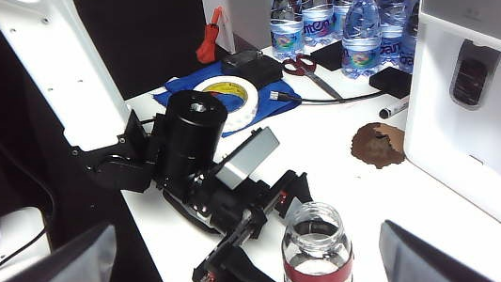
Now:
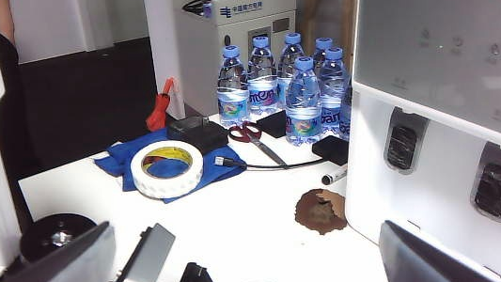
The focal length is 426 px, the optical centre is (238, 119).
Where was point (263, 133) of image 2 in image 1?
[318, 66]
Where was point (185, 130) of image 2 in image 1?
[239, 64]
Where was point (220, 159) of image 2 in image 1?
[275, 93]
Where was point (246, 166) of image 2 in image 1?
[301, 101]
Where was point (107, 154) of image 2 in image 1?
[165, 89]
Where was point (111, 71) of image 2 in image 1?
[159, 2]
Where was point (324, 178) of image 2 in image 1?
[382, 111]
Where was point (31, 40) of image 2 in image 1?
out of view
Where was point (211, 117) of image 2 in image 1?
[264, 51]
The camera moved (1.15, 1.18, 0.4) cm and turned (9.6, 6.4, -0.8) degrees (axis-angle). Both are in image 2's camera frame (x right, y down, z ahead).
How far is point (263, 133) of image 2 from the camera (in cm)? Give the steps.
Same point in image 1: (318, 66)
Lens distortion: small
Corrected for the turn = (318, 66) rotated by (-9.6, -6.4, 0.8) degrees = (269, 139)
Parallax in x = 269 - 263 = 6 px, too small to triangulate
Estimated depth ≈ 89.3 cm
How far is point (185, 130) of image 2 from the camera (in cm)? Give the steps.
Same point in image 1: (239, 64)
Lens distortion: small
Corrected for the turn = (239, 64) rotated by (-9.6, -6.4, 0.8) degrees = (192, 135)
Parallax in x = 192 - 185 = 7 px, too small to triangulate
Estimated depth ≈ 80.5 cm
